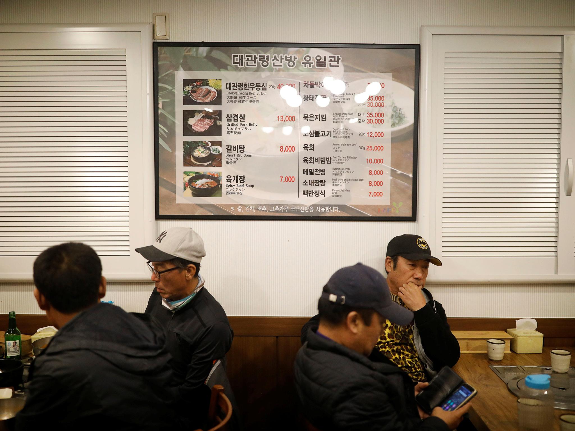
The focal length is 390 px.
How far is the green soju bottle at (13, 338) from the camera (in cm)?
215.4
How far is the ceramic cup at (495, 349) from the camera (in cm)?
233.0
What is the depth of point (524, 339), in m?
2.439
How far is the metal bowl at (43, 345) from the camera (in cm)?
219.5
